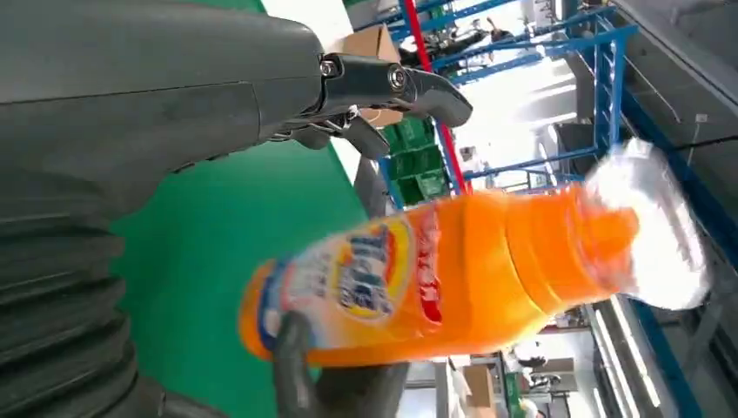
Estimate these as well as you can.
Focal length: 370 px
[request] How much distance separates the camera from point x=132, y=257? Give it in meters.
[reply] That's 0.358 m.
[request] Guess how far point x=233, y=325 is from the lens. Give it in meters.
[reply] I'd say 0.466 m.
